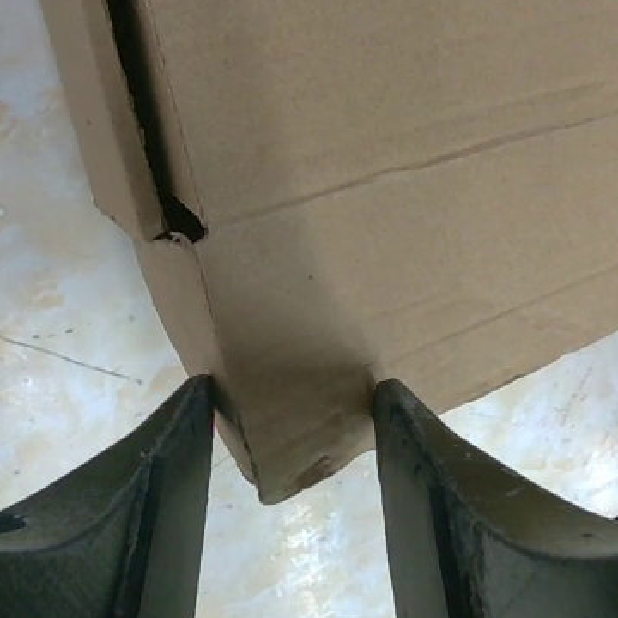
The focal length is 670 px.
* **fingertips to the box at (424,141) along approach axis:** 0.031 m
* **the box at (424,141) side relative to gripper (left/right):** right
